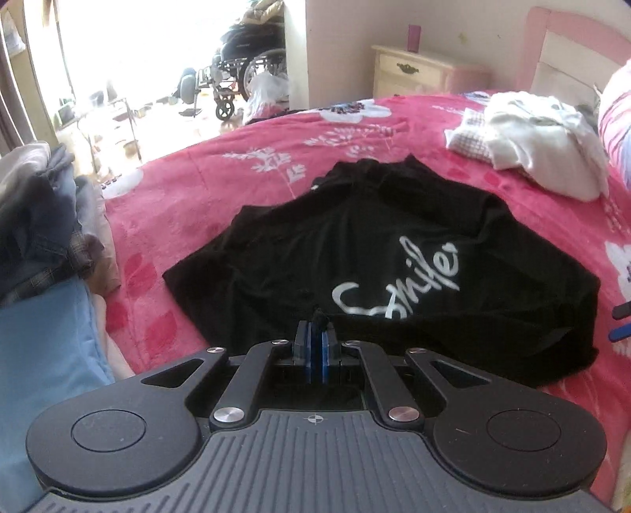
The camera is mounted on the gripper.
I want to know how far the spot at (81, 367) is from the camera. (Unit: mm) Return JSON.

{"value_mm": 177}

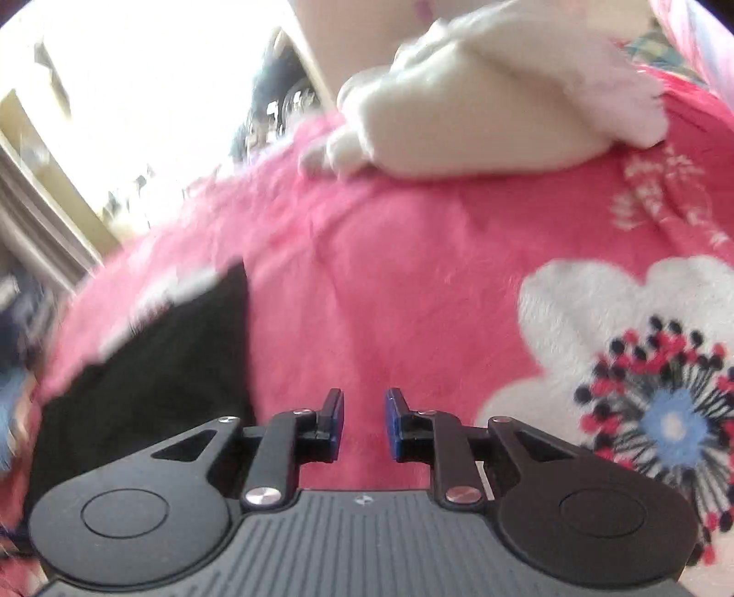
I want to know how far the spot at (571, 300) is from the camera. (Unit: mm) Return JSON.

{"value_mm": 187}

